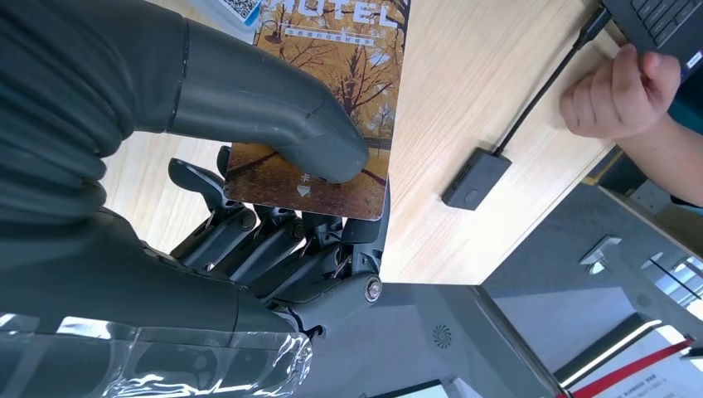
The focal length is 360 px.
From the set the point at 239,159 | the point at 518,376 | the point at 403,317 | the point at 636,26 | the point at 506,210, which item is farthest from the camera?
the point at 403,317

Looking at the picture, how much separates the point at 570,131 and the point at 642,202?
2.375m

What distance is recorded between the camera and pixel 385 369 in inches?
103.89

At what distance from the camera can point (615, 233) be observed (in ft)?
8.886

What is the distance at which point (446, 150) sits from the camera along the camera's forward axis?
0.348 metres

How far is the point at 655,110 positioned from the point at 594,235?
2762mm

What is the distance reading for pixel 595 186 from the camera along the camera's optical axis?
2132 millimetres

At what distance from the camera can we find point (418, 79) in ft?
0.927

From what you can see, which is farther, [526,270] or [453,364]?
[526,270]

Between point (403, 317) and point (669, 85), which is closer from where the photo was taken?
point (669, 85)

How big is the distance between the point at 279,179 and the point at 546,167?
0.401 metres

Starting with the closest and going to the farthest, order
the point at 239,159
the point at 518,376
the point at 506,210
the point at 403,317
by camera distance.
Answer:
1. the point at 239,159
2. the point at 506,210
3. the point at 518,376
4. the point at 403,317

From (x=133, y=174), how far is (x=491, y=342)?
4.343ft

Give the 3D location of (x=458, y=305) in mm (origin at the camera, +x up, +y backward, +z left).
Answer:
(-395, -1388, -422)

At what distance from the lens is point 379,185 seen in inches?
4.94

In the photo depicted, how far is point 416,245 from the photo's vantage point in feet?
1.427

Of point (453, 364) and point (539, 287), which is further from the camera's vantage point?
point (539, 287)

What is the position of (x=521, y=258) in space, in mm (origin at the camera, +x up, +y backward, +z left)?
(-367, -2400, -1155)

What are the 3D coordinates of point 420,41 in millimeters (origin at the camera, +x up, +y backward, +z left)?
(119, -263, -52)

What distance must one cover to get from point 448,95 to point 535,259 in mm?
2536

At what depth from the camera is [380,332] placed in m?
2.245

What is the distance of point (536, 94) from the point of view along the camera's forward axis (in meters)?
0.335

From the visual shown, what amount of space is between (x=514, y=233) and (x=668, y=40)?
0.277 metres
